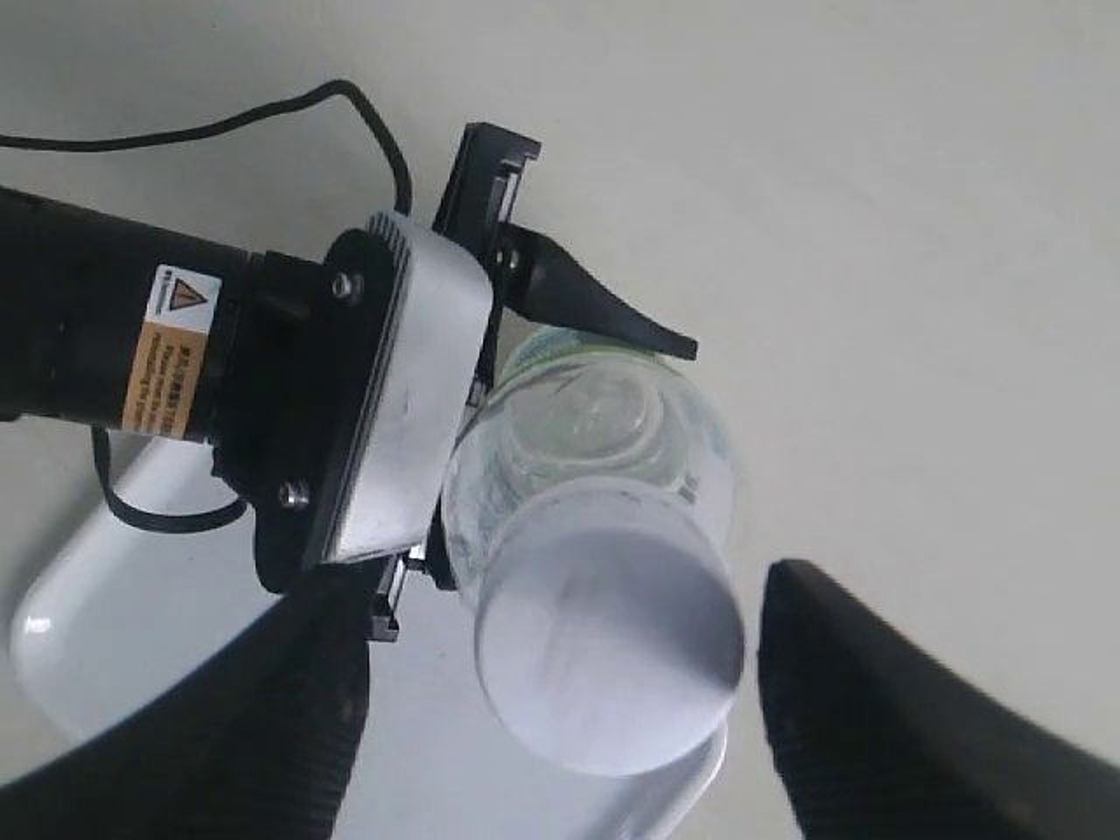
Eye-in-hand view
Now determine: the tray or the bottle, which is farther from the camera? The tray
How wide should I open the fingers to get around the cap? 1.5in
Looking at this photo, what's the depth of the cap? 4.8in
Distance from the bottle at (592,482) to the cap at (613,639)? 1.0in
